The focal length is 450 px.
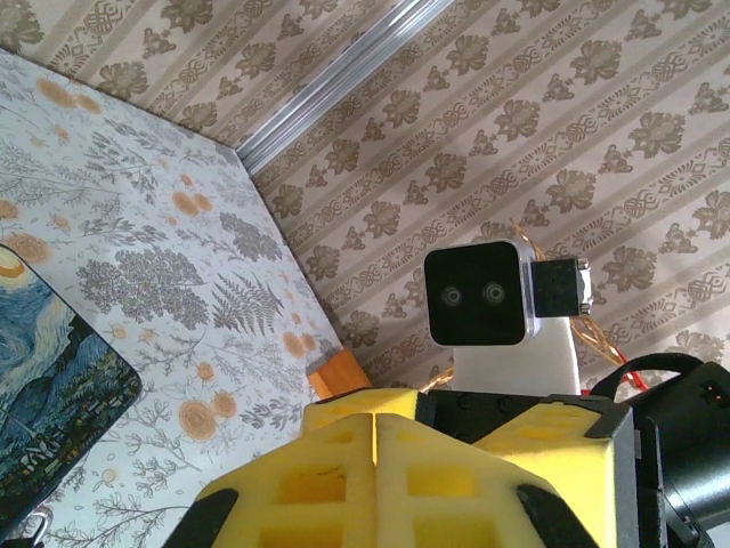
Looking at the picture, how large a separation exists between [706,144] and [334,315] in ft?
2.047

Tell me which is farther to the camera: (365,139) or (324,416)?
(365,139)

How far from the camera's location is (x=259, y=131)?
839 mm

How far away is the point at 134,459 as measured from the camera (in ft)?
1.102

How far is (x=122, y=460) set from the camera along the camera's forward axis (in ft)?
1.076

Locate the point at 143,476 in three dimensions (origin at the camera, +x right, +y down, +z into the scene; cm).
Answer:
(-17.2, 15.3, 33.4)

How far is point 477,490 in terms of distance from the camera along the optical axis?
0.065 metres

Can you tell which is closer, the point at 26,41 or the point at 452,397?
the point at 452,397

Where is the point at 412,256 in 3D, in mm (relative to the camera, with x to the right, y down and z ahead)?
(74, -31, 758)

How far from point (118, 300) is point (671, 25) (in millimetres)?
804

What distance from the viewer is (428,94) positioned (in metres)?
0.756

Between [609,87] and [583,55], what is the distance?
0.213ft

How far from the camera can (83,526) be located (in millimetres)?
284

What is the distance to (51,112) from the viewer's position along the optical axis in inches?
18.96

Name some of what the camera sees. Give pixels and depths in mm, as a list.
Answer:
- flowered bench (148, 240): 492 mm
- orange block (340, 371): 641 mm

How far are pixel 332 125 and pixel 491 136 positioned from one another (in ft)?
0.952

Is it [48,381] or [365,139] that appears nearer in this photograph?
[48,381]

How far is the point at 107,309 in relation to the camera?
15.56 inches
